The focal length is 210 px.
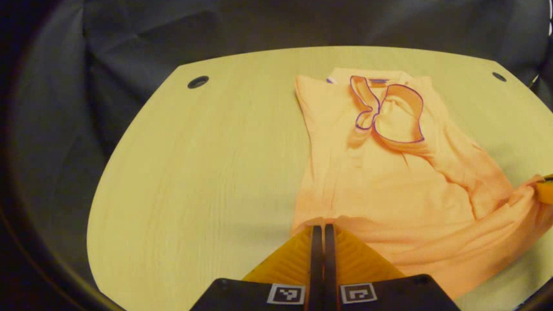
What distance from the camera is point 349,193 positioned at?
0.703 ft

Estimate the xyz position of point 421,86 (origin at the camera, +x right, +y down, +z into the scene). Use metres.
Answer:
(0.262, -0.142, 0.292)

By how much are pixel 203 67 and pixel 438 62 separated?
2.167 feet

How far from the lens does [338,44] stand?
483mm

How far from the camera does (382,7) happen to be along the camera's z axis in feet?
1.166

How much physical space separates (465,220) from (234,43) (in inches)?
26.09

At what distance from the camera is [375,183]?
8.43 inches

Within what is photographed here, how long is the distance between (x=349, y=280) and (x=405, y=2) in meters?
0.649

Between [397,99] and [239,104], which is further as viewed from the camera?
[239,104]

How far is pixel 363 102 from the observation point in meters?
0.285

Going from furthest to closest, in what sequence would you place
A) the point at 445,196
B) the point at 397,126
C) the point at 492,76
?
the point at 492,76 > the point at 397,126 > the point at 445,196

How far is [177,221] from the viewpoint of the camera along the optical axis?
0.232m

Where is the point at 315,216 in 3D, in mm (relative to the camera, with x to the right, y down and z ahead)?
(38, 73, 206)

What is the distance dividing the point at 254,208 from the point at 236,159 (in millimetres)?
84

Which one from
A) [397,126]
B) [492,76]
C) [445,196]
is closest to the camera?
[445,196]

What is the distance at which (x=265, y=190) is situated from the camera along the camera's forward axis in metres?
0.241

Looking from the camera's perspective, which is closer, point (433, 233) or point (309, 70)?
point (433, 233)

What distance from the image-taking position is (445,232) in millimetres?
149

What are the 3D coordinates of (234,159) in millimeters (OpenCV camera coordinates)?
(-58, 7, 280)

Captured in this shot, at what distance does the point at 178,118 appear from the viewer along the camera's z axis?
1.224 ft

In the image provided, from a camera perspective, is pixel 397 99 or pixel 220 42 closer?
pixel 397 99

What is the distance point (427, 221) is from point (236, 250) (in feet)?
0.673

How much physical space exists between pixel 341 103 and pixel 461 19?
0.567 metres
